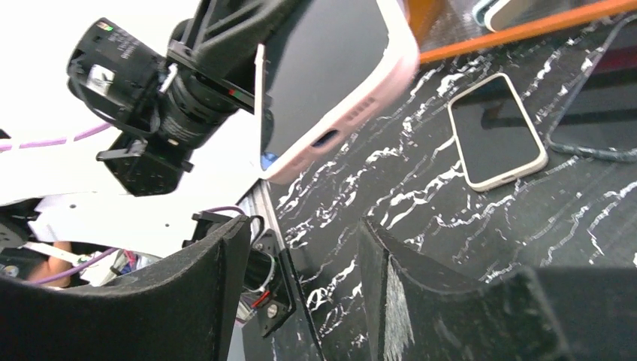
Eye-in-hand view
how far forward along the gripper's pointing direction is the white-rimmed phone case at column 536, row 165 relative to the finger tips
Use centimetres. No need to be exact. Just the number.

12

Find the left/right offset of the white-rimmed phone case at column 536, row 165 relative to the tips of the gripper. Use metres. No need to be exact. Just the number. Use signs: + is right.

+0.21

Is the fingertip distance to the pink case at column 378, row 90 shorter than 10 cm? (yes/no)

yes

